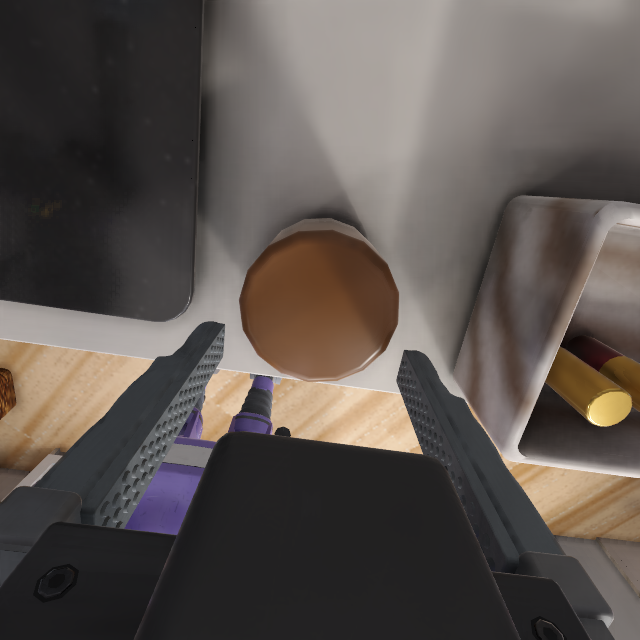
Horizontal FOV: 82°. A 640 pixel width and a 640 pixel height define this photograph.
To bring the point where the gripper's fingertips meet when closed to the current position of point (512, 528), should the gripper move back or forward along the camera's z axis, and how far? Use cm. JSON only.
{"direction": "back", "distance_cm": 8.8}

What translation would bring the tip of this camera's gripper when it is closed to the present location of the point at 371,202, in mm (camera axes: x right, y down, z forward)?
(31, -78, 27)

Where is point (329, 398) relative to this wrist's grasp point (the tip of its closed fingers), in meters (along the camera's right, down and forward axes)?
(0.045, 0.326, 1.421)

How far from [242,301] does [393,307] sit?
6.5 centimetres

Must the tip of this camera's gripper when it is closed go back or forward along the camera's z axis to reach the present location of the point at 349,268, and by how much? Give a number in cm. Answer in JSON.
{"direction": "back", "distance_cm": 1.8}

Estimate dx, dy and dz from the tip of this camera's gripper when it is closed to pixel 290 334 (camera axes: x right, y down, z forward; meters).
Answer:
(-0.010, -0.009, -0.008)

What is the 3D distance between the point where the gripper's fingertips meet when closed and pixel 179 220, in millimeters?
90

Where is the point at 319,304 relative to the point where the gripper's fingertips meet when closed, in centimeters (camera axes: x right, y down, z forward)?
(0.3, -2.2, -1.3)

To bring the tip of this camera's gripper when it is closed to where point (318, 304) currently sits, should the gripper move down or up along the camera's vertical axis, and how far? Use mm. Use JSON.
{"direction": "up", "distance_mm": 22}

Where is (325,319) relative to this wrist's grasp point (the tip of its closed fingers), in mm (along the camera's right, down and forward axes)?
(6, -15, -10)

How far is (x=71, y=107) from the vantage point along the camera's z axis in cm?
15.9

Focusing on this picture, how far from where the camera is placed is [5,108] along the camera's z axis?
0.159m

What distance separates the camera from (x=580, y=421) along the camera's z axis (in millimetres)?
197

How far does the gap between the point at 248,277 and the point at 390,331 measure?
6.5 cm

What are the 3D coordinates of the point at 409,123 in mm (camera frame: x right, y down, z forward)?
(45, -98, 182)

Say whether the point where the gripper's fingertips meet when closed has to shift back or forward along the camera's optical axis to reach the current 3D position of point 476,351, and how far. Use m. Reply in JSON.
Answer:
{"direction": "forward", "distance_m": 0.033}

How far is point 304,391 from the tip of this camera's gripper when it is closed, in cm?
144.1

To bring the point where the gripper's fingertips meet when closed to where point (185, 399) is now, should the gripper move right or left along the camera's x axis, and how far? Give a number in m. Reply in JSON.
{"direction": "left", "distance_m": 0.040}

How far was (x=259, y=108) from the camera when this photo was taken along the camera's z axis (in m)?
0.180

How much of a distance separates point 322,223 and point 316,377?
0.237ft
